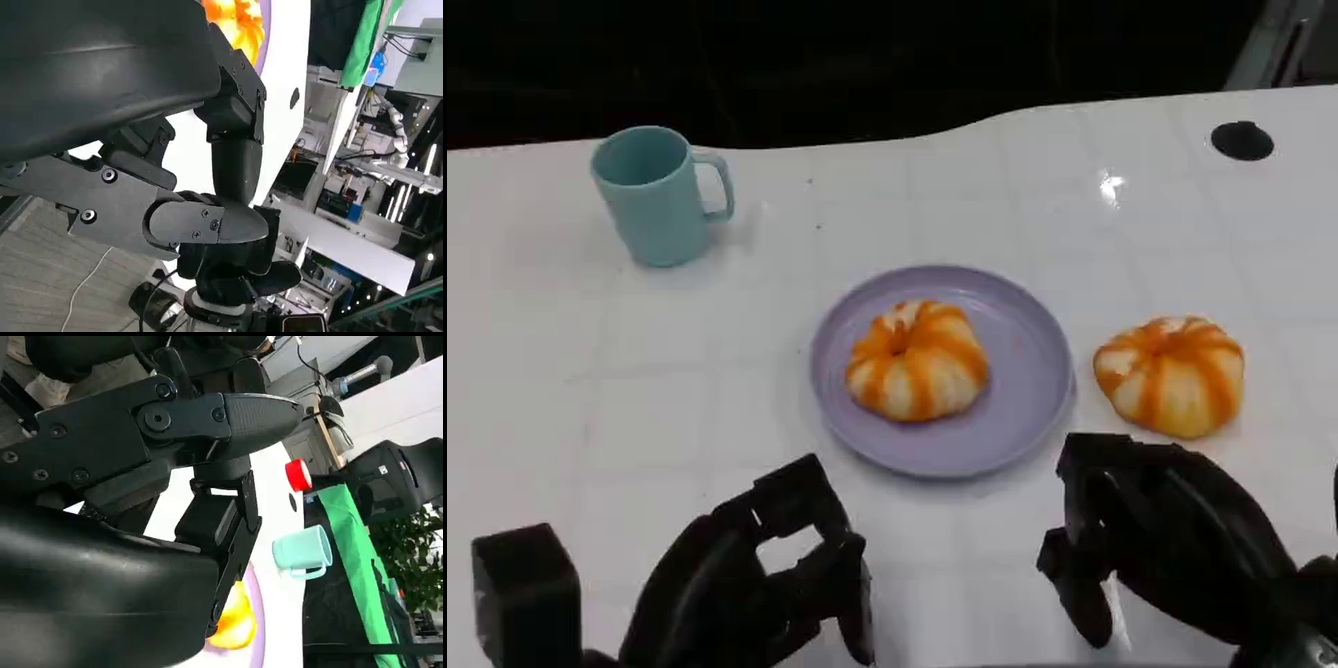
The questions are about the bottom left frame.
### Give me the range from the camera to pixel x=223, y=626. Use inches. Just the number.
10.2

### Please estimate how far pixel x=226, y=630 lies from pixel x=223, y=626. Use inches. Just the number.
0.2

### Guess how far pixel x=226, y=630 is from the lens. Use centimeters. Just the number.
26.0

